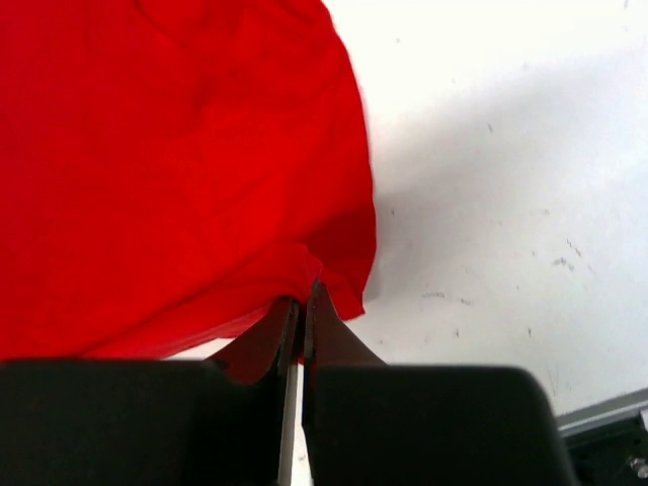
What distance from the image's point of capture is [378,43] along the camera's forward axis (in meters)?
0.220

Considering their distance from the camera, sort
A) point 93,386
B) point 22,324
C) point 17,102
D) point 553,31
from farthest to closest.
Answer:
point 22,324 > point 17,102 > point 553,31 > point 93,386

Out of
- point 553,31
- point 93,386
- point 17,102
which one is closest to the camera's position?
point 93,386

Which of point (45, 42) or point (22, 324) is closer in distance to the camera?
point (45, 42)

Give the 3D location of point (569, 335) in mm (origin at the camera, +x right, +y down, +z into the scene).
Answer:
(175, 62, 280)

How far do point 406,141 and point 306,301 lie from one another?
15.1 centimetres

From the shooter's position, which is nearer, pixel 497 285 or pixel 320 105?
pixel 320 105

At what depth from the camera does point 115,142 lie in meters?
0.245

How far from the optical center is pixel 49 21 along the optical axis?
8.71 inches

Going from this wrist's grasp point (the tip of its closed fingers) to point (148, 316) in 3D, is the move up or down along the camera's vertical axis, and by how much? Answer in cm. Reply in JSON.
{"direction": "down", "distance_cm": 3.2}

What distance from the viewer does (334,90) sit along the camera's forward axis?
228 mm

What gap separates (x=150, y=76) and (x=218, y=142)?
0.053m

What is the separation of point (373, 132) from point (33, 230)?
237 mm

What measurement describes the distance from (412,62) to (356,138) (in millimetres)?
52

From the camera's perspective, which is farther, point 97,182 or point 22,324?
point 22,324

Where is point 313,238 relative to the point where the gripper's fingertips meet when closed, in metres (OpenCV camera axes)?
(-0.001, -0.023, 0.105)

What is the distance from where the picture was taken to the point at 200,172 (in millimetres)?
249

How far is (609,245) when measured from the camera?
0.838ft

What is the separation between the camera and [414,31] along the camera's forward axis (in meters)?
0.218

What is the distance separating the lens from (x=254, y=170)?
24.6cm

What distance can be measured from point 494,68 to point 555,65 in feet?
0.110

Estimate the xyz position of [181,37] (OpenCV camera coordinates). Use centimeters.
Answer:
(-8.1, -11.9, 22.2)

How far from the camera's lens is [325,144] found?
23.8 cm

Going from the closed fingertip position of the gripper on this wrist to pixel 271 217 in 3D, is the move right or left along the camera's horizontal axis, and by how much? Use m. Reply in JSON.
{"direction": "left", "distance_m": 0.027}

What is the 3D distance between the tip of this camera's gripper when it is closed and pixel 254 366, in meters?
0.075

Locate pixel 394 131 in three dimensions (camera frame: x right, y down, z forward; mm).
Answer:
(42, -71, 237)

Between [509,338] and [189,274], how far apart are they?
23.1 cm
